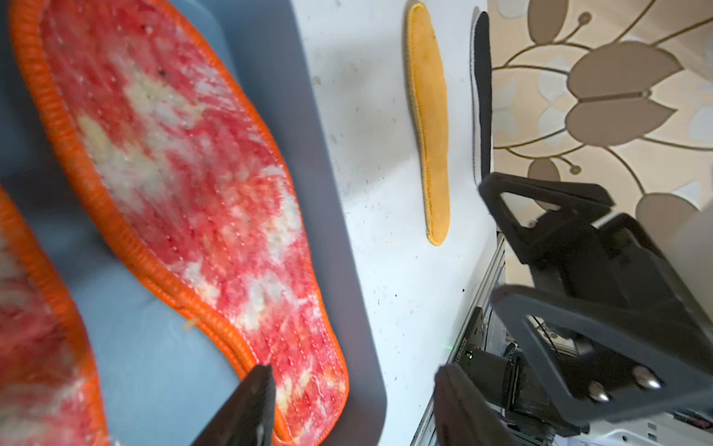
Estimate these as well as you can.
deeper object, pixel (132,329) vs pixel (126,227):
pixel (132,329)
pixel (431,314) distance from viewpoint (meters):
0.38
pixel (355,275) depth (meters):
0.17
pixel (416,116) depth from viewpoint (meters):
0.29
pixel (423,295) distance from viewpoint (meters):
0.35
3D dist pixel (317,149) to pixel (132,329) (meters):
0.10
